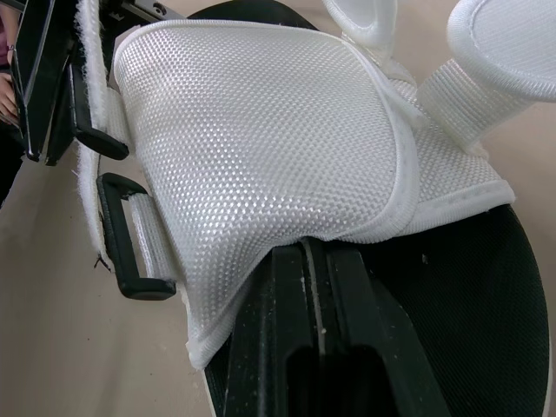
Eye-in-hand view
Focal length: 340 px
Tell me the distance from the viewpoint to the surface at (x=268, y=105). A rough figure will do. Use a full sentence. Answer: The surface at (x=268, y=105) lies at roughly 4 inches from the camera.
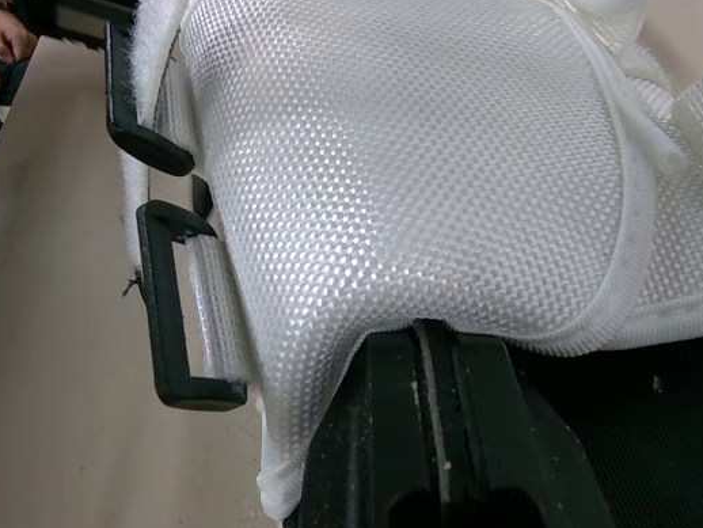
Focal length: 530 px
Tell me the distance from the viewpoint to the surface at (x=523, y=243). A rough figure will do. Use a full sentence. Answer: The surface at (x=523, y=243) lies at roughly 3 inches from the camera.
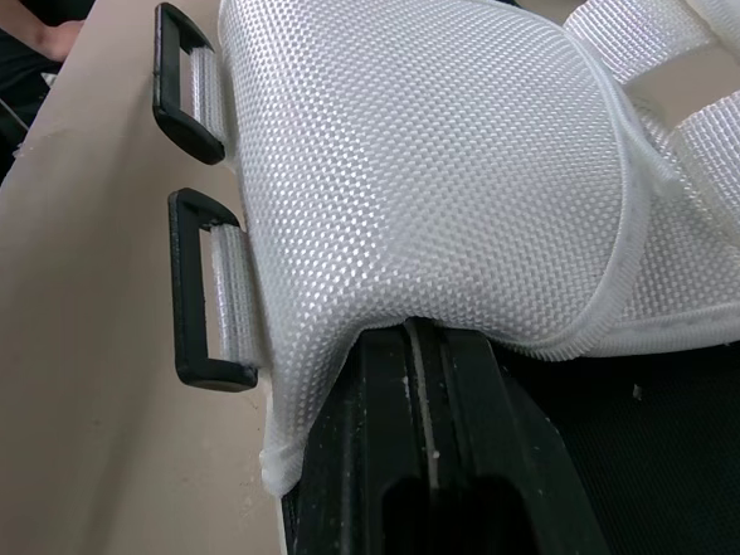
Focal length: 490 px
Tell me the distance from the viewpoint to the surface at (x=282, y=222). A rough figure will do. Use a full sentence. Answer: The surface at (x=282, y=222) lies at roughly 3 inches from the camera.
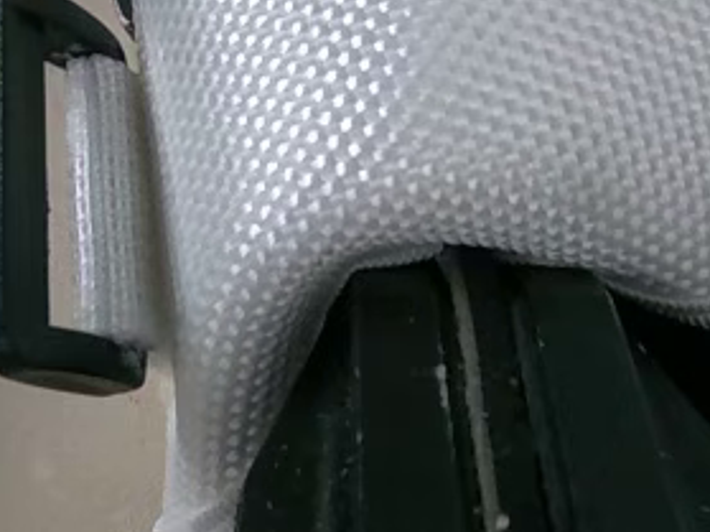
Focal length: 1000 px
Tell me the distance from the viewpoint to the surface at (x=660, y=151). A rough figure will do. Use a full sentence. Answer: The surface at (x=660, y=151) lies at roughly 3 inches from the camera.
